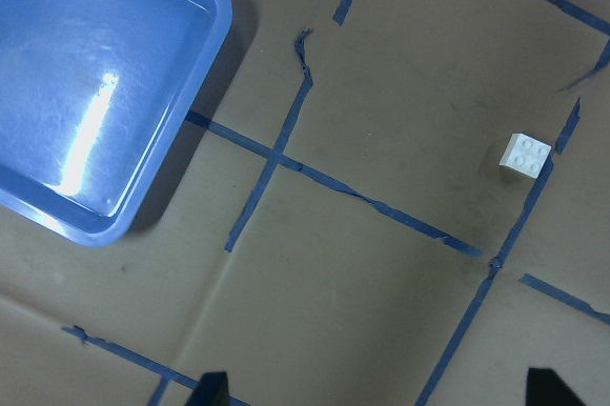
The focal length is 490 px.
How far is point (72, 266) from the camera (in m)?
0.467
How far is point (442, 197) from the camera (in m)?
0.464
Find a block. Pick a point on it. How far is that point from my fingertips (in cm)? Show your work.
Where the fingertips would meet: pixel (375, 384), depth ≈ 16.0 cm
Block: pixel (527, 153), depth ≈ 44.1 cm
Forward = object depth - fingertip depth = 44.1 - 16.0 = 28.1 cm
Right of the fingertips ≈ 15.7 cm
Down from the fingertips ≈ -10.4 cm
Total distance = √(forward² + right² + down²) = √(28.1² + 15.7² + (-10.4)²) = 33.8 cm
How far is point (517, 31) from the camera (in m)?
0.447
